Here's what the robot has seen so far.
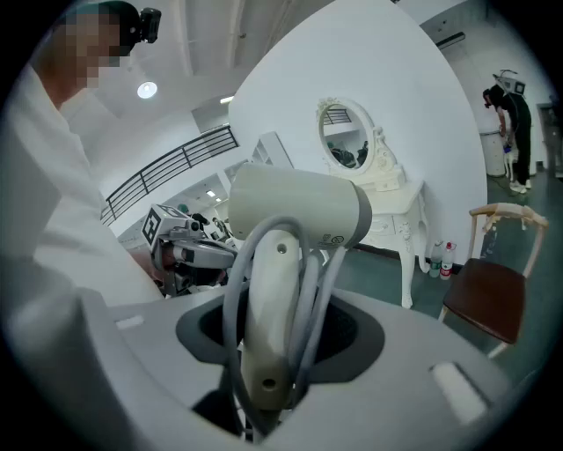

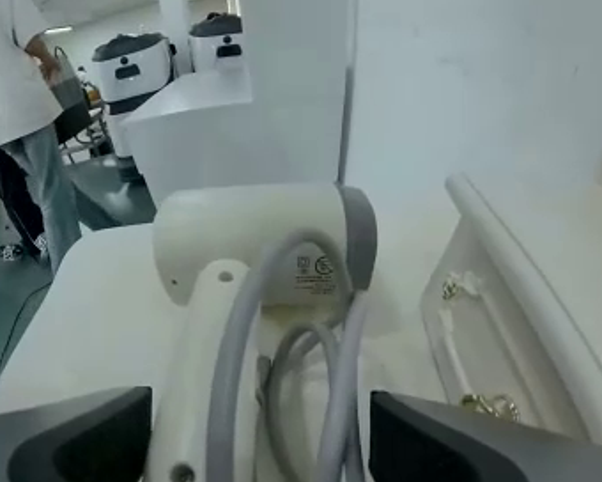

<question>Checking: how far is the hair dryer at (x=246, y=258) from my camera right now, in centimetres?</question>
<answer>~12.3 cm.</answer>
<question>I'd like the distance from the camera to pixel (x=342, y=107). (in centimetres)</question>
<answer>~67.3 cm.</answer>
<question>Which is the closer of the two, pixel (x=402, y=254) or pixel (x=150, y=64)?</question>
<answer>Pixel (x=402, y=254).</answer>
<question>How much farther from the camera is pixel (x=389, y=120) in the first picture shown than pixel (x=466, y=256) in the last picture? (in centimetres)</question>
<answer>45.3 cm.</answer>
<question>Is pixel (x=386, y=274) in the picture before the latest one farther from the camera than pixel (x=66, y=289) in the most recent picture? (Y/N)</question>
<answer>Y.</answer>
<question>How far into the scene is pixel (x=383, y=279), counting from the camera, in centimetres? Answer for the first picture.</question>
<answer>~93.7 cm.</answer>
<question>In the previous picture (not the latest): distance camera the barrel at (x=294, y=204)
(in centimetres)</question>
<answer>~10.8 cm.</answer>
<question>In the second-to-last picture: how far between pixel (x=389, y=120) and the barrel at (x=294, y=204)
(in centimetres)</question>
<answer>~102.5 cm.</answer>
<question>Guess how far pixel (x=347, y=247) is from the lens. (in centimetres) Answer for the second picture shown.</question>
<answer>~12.6 cm.</answer>
